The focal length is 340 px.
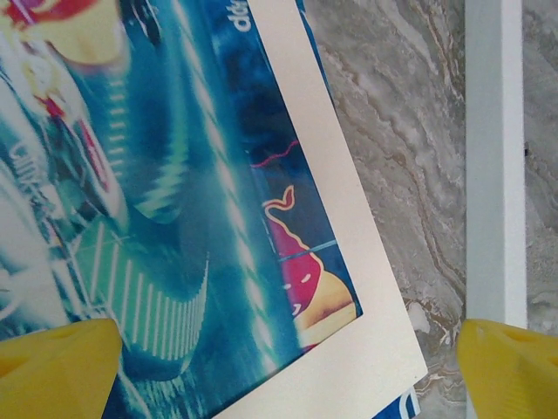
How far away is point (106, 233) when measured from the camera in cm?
12.9

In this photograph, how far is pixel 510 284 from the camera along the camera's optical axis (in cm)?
21.8

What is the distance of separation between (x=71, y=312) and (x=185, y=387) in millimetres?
52

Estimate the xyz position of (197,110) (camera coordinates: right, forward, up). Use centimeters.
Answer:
(-3.7, 14.5, 4.2)

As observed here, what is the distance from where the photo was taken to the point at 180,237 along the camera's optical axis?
13.9cm

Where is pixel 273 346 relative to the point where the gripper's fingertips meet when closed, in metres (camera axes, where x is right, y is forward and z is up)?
(-0.006, 0.060, -0.026)

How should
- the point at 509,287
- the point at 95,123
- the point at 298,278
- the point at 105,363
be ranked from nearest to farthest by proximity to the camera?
the point at 105,363, the point at 95,123, the point at 298,278, the point at 509,287

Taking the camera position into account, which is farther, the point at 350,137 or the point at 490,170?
the point at 490,170

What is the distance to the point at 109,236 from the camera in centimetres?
12.9

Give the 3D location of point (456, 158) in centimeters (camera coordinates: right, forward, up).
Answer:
(10.8, 21.3, 3.2)

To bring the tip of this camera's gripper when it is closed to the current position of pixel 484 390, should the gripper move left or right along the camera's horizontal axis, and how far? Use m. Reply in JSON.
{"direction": "right", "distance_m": 0.047}

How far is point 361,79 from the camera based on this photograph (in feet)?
0.61

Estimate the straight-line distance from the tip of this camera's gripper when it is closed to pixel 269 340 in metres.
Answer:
0.06

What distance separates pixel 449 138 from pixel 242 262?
0.497ft

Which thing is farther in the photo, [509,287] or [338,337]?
[509,287]

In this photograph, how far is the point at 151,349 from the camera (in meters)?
0.13

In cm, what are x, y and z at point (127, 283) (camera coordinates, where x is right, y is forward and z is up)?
(-6.0, 13.1, -2.8)

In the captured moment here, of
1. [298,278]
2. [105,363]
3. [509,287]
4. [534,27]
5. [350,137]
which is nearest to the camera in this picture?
[105,363]

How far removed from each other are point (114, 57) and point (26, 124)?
0.04 meters

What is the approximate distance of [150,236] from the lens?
0.14 m

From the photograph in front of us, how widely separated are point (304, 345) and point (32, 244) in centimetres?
11.7

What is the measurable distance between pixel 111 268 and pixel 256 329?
65 millimetres

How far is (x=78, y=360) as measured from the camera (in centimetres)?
7.7

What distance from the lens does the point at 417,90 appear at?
202 mm

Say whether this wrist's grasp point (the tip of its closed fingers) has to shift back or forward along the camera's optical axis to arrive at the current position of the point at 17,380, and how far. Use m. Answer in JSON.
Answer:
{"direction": "back", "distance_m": 0.032}

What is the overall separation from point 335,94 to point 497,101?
129 millimetres

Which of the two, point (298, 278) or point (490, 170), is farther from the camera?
point (490, 170)
